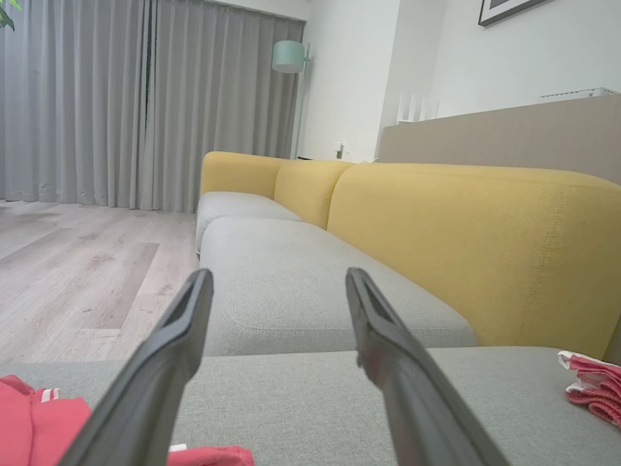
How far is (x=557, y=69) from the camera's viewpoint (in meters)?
1.318

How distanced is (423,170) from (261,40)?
2964 mm

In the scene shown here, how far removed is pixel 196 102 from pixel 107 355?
295.6cm

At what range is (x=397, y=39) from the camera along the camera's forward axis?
187.4 cm

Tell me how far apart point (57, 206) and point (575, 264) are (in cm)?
364.0

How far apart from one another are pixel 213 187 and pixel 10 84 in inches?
82.90

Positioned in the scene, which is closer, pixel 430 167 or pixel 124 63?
pixel 430 167

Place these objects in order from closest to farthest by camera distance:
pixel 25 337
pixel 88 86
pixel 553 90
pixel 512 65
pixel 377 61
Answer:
pixel 25 337, pixel 553 90, pixel 512 65, pixel 377 61, pixel 88 86

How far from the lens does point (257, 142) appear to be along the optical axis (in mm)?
3594

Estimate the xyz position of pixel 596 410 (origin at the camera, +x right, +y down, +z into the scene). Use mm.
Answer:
(328, 203, 396)

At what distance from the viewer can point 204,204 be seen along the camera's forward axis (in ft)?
7.110

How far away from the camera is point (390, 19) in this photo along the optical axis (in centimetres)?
191.8

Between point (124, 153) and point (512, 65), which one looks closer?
point (512, 65)

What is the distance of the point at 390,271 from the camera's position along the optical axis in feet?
3.272

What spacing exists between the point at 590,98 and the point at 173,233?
7.790 feet

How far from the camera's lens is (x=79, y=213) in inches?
109.24

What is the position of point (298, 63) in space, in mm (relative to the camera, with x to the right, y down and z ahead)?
(-106, -1471, 3035)

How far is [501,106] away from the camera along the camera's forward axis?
1.540 meters

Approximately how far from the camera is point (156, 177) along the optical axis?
3329 millimetres

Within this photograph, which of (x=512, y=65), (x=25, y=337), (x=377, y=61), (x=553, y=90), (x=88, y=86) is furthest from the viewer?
(x=88, y=86)

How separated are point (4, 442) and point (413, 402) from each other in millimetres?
262

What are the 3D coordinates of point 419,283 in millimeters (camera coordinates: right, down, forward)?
(309, 145, 994)
